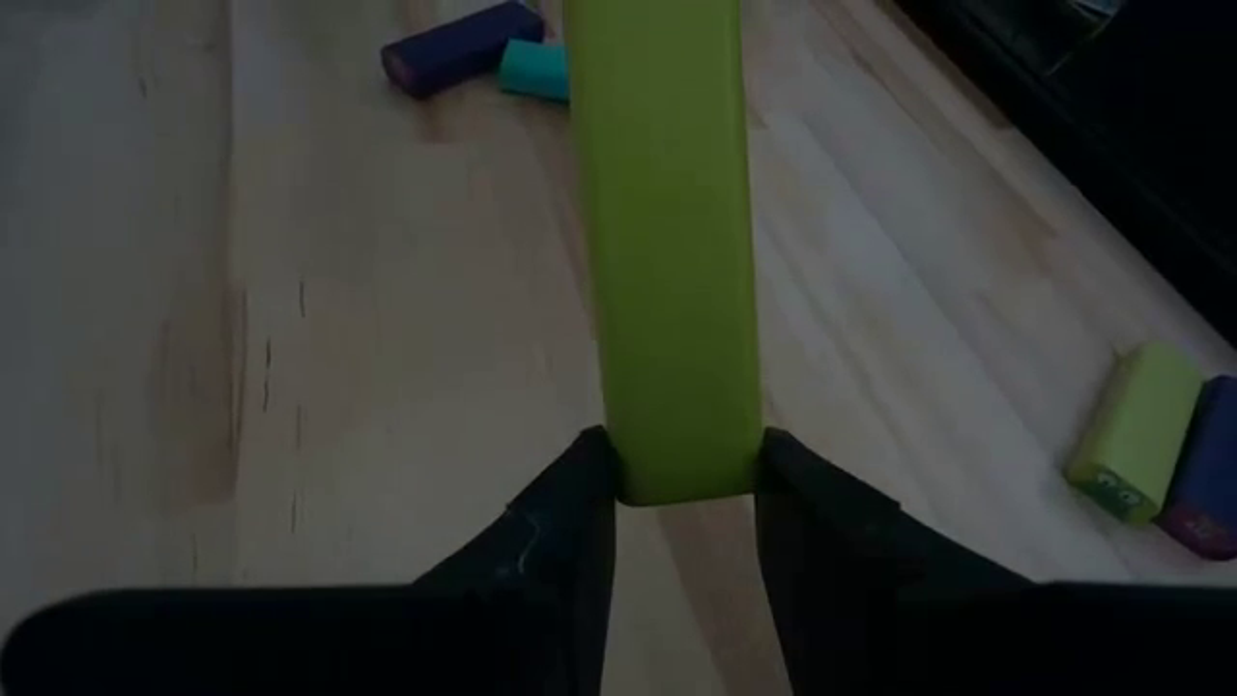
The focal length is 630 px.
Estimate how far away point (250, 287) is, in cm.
20.3
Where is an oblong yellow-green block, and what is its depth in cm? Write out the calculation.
Position in the image: (660, 126)
Edges: (589, 254), (749, 242)
Size in pixels = sqrt((749 - 589)^2 + (254 - 242)^2) = 160 px
Real size: about 2.3 cm
Depth = focal length * real size / size in pixels = 630 * 2.3 / 160 = 9.1 cm
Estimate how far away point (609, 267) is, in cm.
8.9
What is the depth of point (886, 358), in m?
0.232
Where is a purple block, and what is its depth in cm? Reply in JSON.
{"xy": [1195, 521], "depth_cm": 20.1}
